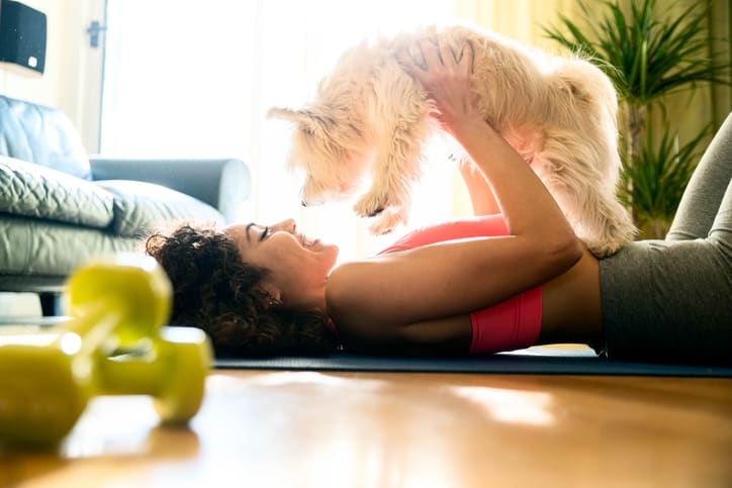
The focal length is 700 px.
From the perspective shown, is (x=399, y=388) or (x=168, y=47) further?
(x=168, y=47)

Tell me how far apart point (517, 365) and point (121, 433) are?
2.96 feet

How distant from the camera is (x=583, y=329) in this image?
4.87ft

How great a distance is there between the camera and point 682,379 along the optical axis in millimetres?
1273

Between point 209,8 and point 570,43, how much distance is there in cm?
226

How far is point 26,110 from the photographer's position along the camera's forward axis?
3338 mm

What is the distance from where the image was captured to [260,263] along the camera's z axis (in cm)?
155

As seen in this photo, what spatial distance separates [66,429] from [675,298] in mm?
1225

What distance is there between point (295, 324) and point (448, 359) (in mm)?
342

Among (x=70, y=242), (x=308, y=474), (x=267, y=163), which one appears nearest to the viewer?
(x=308, y=474)

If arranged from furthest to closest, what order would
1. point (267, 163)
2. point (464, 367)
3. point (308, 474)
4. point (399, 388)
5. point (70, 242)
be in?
point (267, 163) > point (70, 242) > point (464, 367) > point (399, 388) > point (308, 474)

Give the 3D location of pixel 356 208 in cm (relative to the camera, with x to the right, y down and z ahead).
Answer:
(-2, -8, 151)

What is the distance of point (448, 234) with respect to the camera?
5.33 ft

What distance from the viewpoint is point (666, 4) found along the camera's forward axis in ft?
12.4

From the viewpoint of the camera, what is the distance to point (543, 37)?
3783 millimetres

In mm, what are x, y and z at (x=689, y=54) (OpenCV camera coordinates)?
(1686, -992, 3678)

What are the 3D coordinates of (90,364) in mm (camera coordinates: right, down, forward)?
(-255, 111, 652)

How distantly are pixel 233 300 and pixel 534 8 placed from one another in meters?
3.15

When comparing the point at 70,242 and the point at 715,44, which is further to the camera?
the point at 715,44

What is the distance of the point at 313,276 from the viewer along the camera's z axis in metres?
1.57

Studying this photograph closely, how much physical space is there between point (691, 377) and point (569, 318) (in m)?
0.26

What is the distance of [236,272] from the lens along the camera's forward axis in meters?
1.51
